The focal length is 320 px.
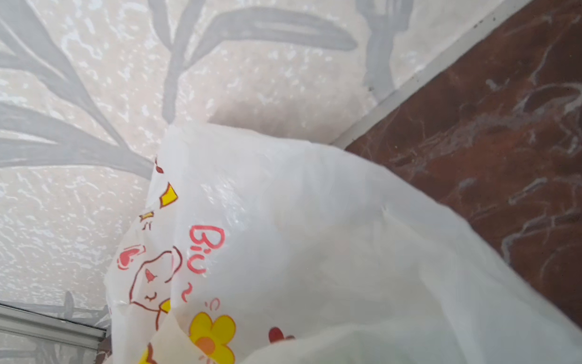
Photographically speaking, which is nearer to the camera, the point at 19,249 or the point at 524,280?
the point at 524,280

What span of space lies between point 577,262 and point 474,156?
0.075m

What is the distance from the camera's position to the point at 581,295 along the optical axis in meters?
0.170

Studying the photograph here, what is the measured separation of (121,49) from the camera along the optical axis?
0.246 meters

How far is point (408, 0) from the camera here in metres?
0.280

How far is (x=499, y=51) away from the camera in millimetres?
256

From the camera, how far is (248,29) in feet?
0.865

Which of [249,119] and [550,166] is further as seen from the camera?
[249,119]

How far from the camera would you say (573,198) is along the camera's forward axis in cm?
19.1

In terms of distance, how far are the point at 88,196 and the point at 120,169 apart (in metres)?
0.057

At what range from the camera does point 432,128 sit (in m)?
0.259

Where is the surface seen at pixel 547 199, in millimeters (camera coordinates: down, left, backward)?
(11, -126, -196)

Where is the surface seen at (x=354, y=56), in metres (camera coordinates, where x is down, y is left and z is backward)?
(-0.095, -0.048, -0.298)

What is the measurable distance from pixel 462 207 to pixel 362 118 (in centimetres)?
13.8

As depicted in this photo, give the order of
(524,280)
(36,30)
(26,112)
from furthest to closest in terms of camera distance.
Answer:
(26,112) → (36,30) → (524,280)

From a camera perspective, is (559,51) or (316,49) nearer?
(559,51)

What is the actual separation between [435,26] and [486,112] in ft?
0.302

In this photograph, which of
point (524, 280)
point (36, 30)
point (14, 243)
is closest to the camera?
point (524, 280)

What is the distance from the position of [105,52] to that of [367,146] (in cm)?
22.6

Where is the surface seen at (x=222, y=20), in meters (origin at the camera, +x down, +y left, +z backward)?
(-0.115, 0.056, -0.255)

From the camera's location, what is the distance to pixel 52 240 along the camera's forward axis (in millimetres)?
356

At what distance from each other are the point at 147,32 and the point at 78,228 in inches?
9.80

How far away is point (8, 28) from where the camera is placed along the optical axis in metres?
0.214
